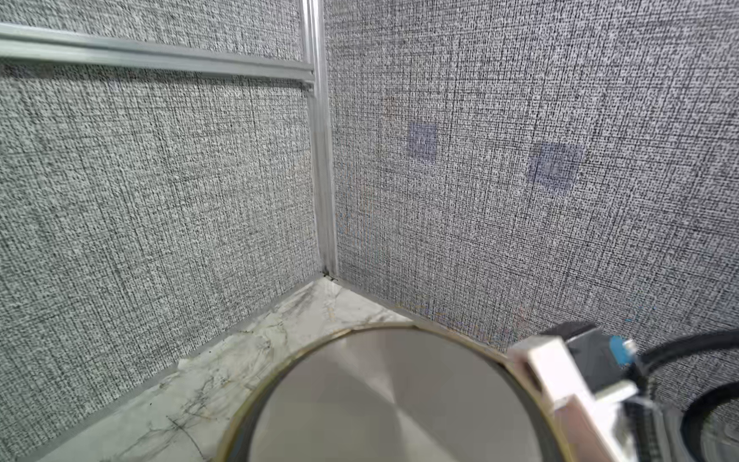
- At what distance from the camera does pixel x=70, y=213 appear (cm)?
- Around 41.2 centimetres.
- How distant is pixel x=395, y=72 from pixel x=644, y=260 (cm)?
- roughly 50.4 centimetres
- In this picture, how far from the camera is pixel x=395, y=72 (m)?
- It's 0.536 metres away.
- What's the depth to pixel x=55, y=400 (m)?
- Close to 0.442 metres.
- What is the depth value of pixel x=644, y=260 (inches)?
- About 15.6 inches from the camera.
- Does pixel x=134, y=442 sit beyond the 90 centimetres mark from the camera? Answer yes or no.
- No
